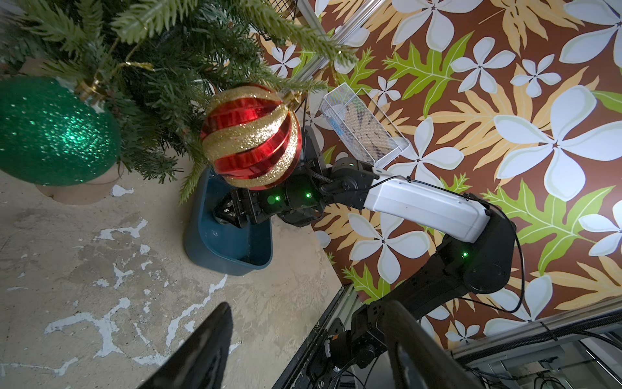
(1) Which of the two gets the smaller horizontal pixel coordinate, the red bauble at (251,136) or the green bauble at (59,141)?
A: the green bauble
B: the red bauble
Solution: A
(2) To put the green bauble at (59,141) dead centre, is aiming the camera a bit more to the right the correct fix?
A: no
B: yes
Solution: A
